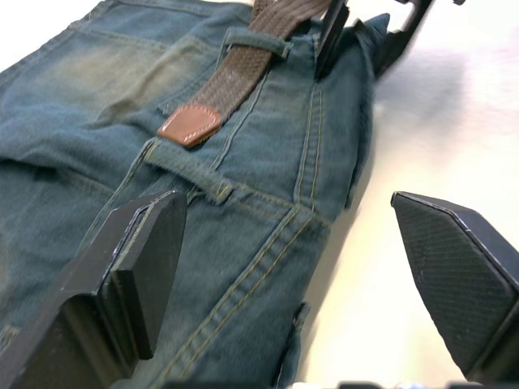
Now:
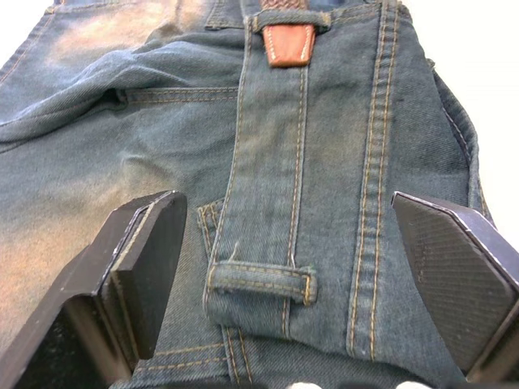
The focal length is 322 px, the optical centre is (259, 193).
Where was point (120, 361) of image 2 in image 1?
on the gripper
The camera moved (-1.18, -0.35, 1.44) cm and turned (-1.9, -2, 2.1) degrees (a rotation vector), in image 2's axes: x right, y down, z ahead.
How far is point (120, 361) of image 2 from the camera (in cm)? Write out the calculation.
In image 1: it moves with the camera, so can't triangulate
Depth by eye ≈ 6.0 cm
